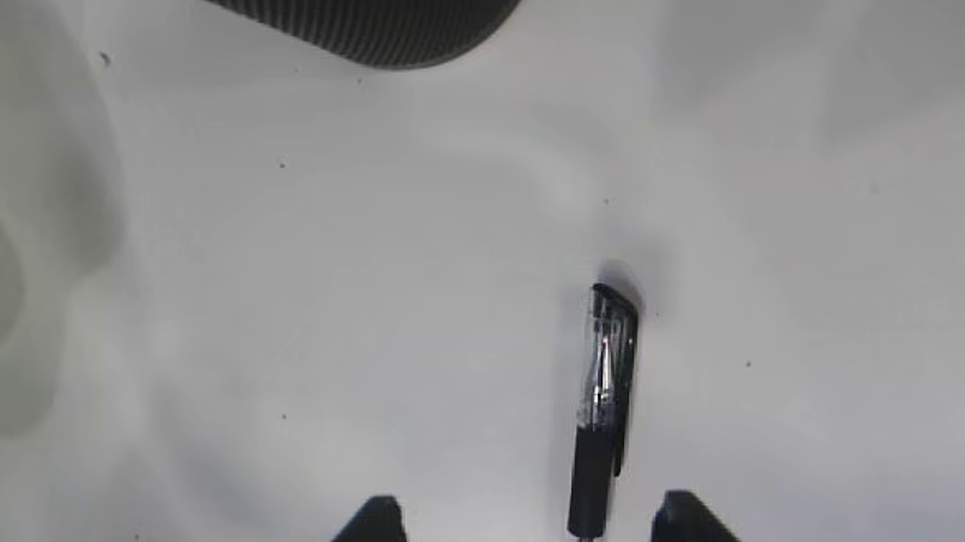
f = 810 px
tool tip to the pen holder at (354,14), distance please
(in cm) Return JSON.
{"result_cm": 11}
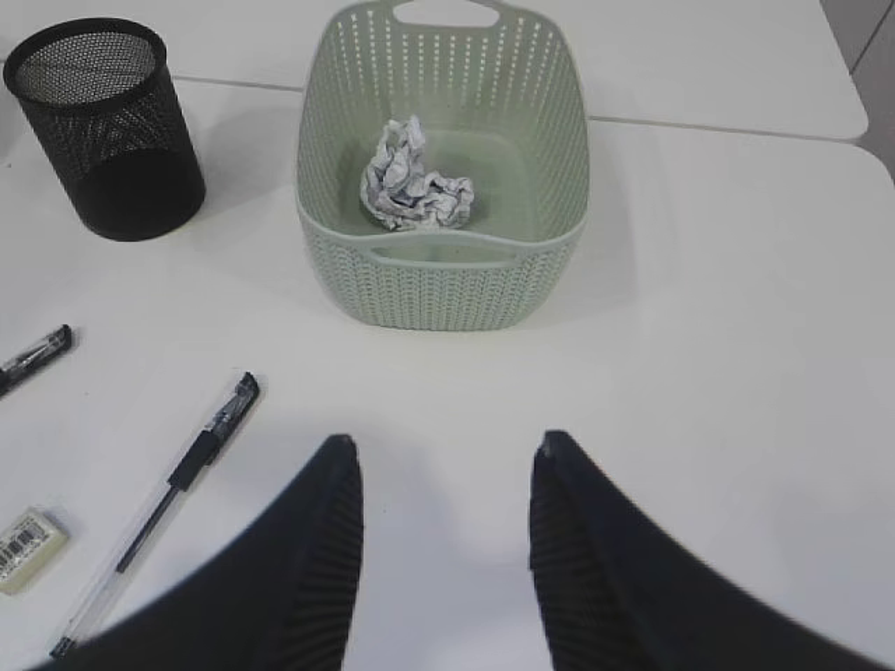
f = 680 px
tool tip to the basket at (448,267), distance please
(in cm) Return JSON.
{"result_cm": 21}
